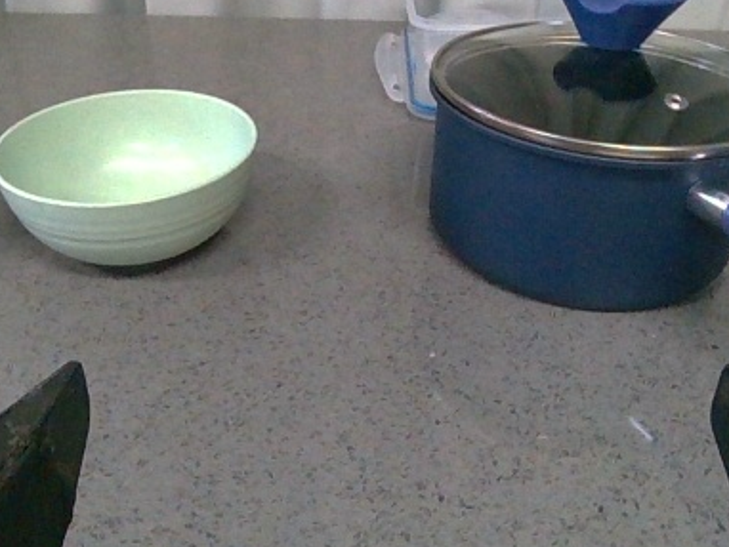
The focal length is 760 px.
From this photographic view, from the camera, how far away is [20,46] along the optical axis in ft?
2.238

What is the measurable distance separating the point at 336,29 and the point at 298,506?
0.563m

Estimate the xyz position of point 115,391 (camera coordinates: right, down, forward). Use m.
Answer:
(-0.103, 0.049, 0.314)

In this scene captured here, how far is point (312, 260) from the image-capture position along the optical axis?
0.398 metres

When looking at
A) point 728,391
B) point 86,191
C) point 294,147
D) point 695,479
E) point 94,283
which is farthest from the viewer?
point 294,147

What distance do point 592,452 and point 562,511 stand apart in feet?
0.107

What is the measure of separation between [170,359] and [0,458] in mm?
258

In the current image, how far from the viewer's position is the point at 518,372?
0.333 meters

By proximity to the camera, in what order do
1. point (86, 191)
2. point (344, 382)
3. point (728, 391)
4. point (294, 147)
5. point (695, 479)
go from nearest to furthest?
1. point (728, 391)
2. point (695, 479)
3. point (344, 382)
4. point (86, 191)
5. point (294, 147)

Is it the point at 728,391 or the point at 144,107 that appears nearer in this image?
the point at 728,391

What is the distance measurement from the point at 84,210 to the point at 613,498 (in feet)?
0.796

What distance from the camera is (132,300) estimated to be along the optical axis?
14.38 inches

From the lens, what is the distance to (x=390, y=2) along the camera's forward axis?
2.460ft

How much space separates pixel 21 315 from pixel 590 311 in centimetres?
27.0

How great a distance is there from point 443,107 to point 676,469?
18.8cm

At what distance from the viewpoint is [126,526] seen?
10.29 inches

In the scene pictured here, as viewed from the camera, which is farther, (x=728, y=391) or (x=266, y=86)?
(x=266, y=86)

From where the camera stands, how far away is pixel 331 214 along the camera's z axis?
437 millimetres

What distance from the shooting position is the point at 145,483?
0.906ft

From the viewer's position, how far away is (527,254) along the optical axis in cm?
36.1

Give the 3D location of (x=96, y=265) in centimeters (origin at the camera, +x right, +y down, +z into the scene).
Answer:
(-14.0, -0.4, 38.9)

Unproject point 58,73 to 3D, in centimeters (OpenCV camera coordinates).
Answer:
(-26.1, -17.0, 62.2)

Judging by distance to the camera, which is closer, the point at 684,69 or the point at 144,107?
the point at 684,69
